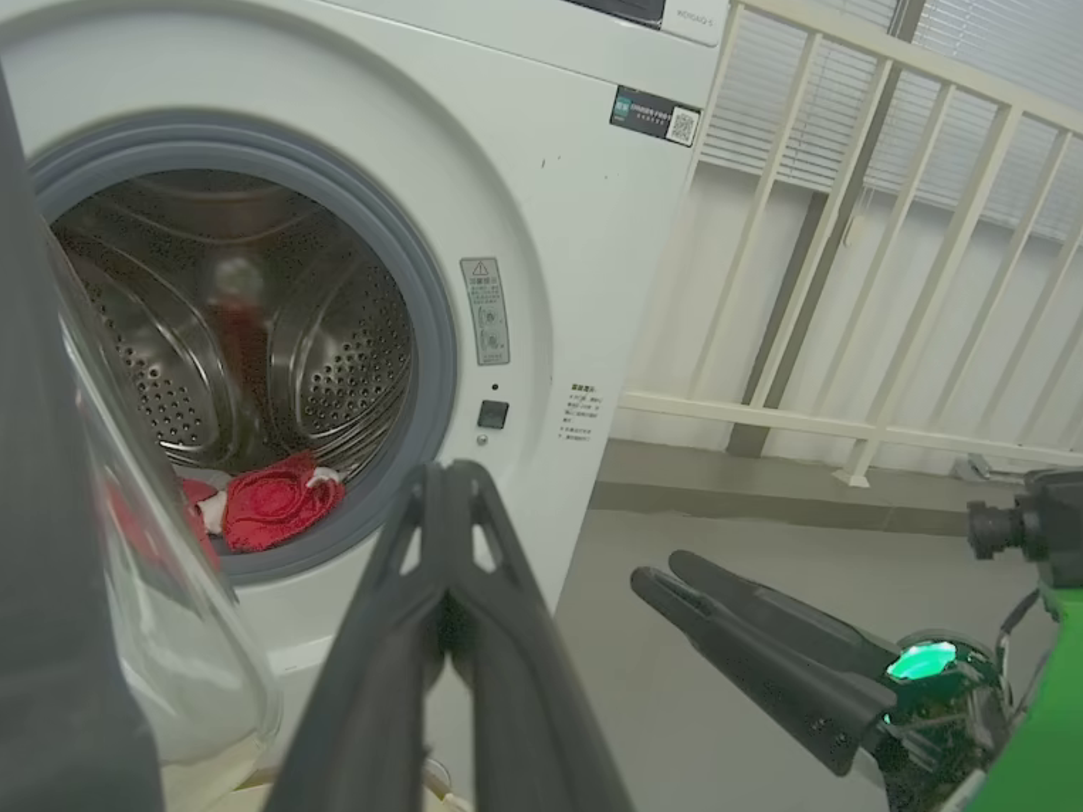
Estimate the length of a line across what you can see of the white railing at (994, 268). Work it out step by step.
Real span ≈ 79.8 cm
Opposite edges: (935, 449), (1050, 100)
Span in pixels = √((1050 − 935)² + (449 − 100)²) = 367 px
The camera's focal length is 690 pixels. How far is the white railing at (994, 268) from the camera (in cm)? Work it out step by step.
Depth = focal length × real span / span in pixels = 690 × 79.8 / 367 = 150.0 cm
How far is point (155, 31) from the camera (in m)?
0.390
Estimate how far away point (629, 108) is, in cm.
46.5
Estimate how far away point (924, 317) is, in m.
1.497
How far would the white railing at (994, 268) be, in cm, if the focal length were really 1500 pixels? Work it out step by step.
Depth = focal length × real span / span in pixels = 1500 × 79.8 / 367 = 326.2 cm
